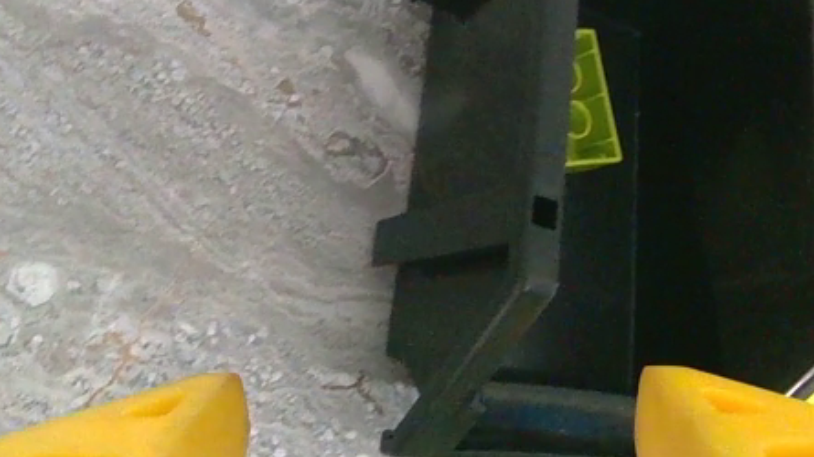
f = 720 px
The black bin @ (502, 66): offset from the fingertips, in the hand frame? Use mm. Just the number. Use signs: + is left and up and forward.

-17, 6, 115

